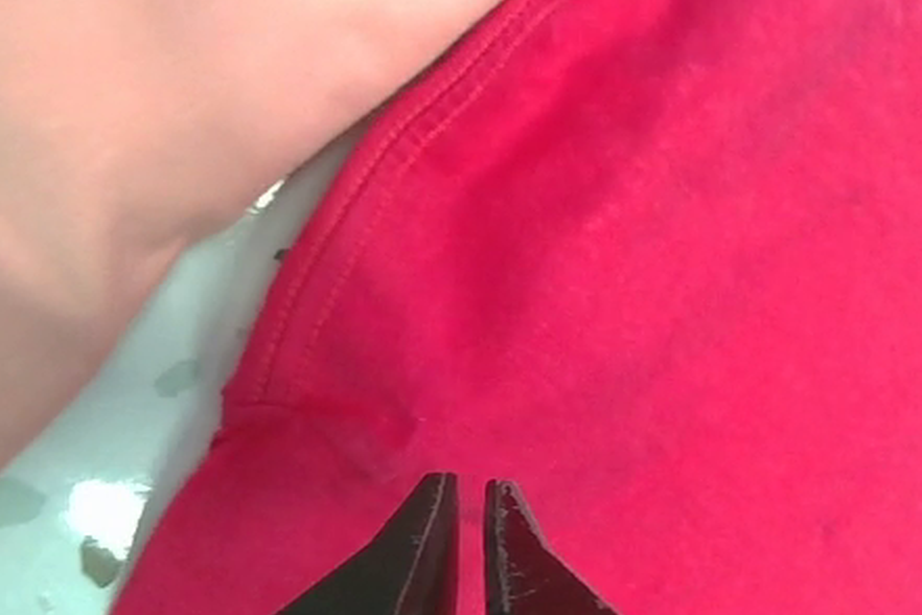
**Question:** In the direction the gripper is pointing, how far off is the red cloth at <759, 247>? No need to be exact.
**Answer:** The red cloth at <759, 247>: 5 inches.

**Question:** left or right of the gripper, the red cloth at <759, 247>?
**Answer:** Right, that's it.

